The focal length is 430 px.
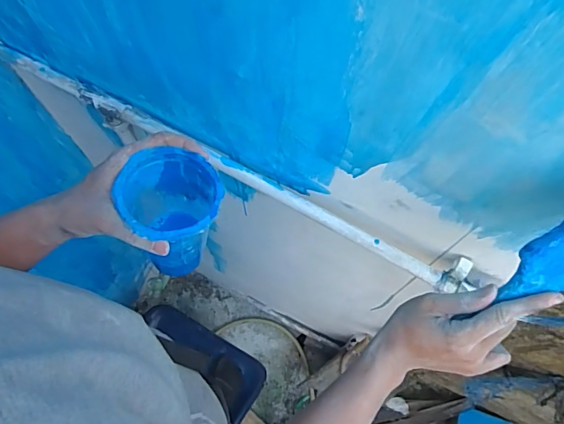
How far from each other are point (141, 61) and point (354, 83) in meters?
0.302

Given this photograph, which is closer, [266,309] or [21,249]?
[21,249]

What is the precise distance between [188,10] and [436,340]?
39.0cm

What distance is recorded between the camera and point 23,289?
322mm

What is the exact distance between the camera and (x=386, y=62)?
1.155ft

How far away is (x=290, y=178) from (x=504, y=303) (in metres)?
0.334

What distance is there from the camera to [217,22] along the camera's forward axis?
41.1 cm

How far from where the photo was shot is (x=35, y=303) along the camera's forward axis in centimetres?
32.2

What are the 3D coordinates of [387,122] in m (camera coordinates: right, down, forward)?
(0.102, -0.086, 0.415)

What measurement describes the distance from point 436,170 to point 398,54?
14.8cm

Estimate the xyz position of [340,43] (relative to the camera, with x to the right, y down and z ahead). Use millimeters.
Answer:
(49, -141, 360)

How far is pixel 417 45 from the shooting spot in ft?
1.058

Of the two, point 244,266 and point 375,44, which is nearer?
point 375,44

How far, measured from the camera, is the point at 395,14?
30.9 cm

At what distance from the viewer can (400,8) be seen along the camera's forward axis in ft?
0.993

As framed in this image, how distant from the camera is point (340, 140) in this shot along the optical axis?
48.5 cm

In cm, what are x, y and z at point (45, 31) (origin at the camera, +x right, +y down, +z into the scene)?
(-33.7, -25.6, 61.1)

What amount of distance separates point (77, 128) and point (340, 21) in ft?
2.778

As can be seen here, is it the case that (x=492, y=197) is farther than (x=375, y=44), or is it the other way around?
(x=492, y=197)

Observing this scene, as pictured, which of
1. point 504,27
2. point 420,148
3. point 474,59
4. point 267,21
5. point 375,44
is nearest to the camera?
point 504,27

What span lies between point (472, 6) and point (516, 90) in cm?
7.7

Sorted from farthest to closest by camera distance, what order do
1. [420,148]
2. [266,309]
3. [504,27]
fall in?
[266,309], [420,148], [504,27]

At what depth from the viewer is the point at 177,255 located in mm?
435
